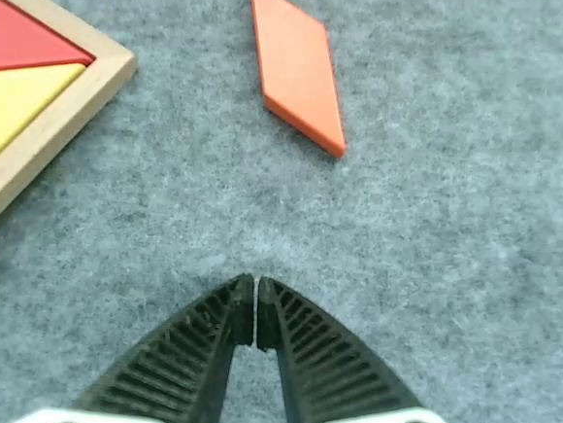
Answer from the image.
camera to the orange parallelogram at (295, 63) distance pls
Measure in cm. About 15.5 cm.
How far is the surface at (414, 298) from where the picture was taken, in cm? About 14.2 cm.
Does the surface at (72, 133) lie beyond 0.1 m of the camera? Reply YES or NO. YES.
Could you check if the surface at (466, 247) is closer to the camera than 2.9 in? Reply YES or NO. NO.
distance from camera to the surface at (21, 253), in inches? About 5.9 in.
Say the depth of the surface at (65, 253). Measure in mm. About 149 mm.
